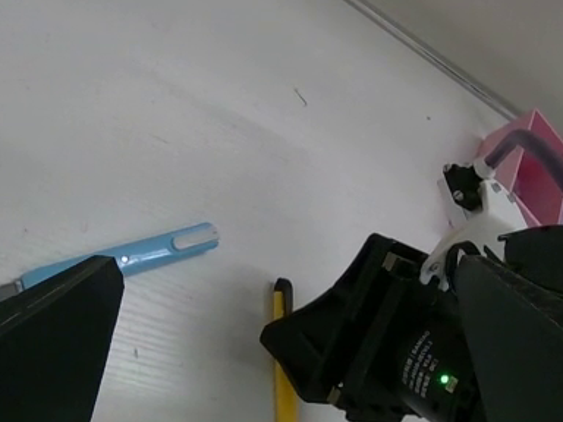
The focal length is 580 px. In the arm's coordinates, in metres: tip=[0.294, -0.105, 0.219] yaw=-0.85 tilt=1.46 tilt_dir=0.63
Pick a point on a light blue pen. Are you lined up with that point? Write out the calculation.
Light blue pen: pixel (140, 255)
Going straight down, the gripper lands at: (50, 404)
Error right in the image ≈ 0.030 m
Error up in the image ≈ 0.089 m
Image right, in the arm's axes = (cos(yaw), sin(yaw)) = (cos(-0.85), sin(-0.85)) = (0.660, -0.751)
Image up, in the arm's axes = (-sin(yaw), cos(yaw)) = (0.751, 0.660)
Move = error right × image right + error up × image up = 0.030 × (0.660, -0.751) + 0.089 × (0.751, 0.660) = (0.087, 0.036) m
Target = tip + move = (0.294, -0.105) + (0.087, 0.036) = (0.381, -0.069) m
Length of the move = √(0.087² + 0.036²) = 0.094 m
Lined up (within 0.02 m)? 0.094 ≥ 0.02, so no
